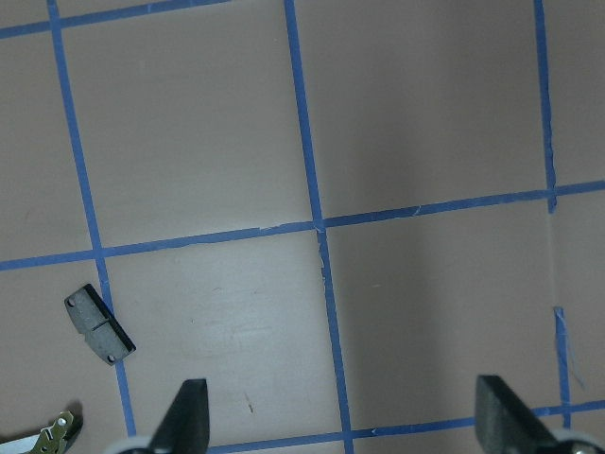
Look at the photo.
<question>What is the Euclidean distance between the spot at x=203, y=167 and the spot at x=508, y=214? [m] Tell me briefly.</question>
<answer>Close to 0.323 m.</answer>
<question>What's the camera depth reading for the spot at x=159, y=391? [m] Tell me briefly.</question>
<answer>Depth: 0.491 m.</answer>
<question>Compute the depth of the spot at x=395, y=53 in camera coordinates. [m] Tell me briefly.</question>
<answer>Looks like 0.443 m.</answer>
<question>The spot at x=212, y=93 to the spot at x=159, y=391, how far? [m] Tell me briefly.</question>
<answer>It's about 0.331 m.</answer>
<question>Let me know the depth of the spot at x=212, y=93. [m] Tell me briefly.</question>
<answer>0.452 m.</answer>
